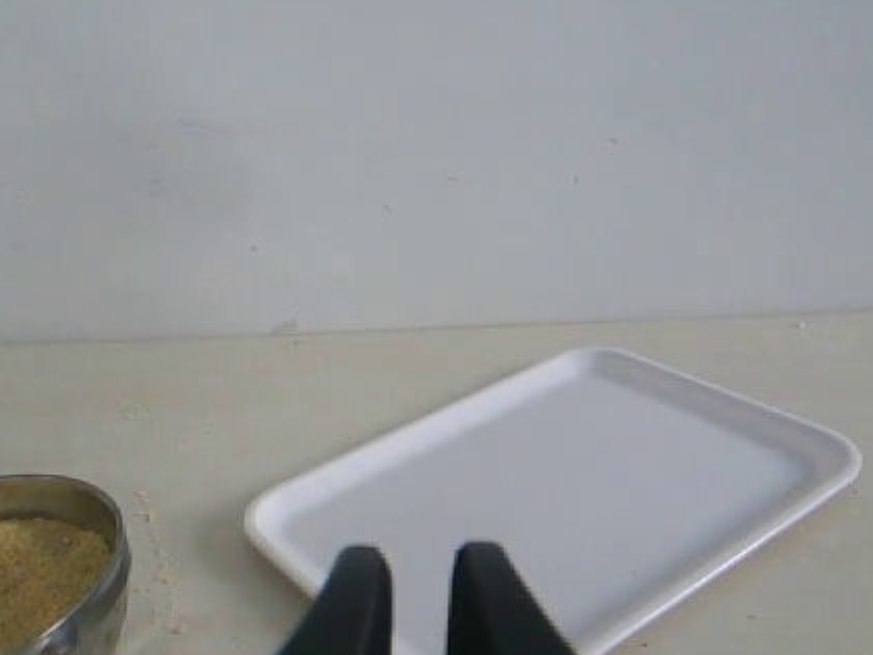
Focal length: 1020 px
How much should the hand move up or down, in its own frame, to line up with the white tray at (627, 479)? 6.8 in down
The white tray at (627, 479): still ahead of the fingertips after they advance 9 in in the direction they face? Yes
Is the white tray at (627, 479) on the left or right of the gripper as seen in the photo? Right
